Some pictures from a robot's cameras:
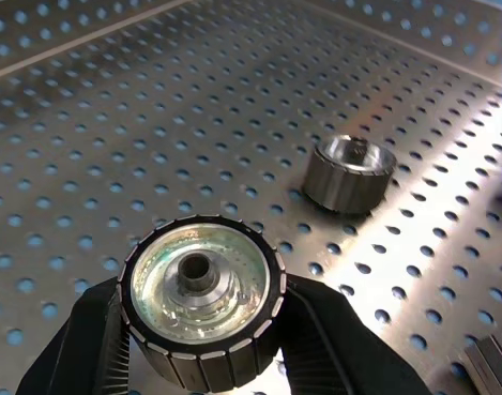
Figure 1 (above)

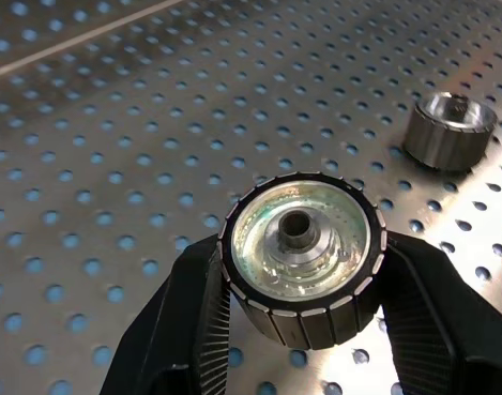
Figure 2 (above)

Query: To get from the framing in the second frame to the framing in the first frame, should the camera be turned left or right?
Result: right
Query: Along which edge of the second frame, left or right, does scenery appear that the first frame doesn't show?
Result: left
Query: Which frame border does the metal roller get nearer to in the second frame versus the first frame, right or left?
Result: right
